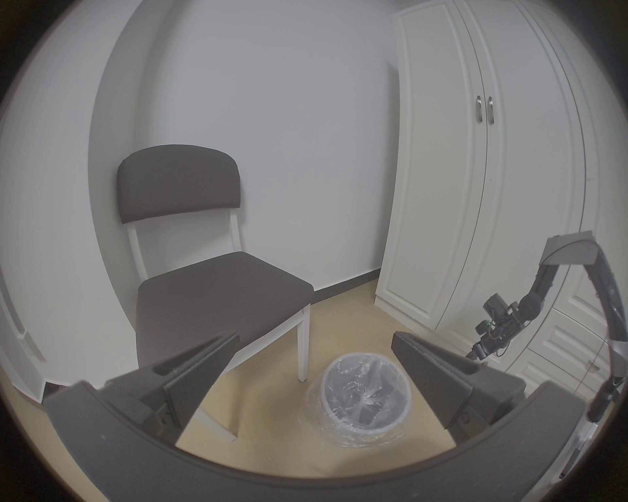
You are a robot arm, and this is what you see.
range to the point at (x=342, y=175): 0.811 m
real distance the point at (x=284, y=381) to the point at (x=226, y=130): 0.949 m
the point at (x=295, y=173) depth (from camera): 0.680 m
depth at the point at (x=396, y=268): 0.825 m
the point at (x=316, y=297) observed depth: 1.015 m
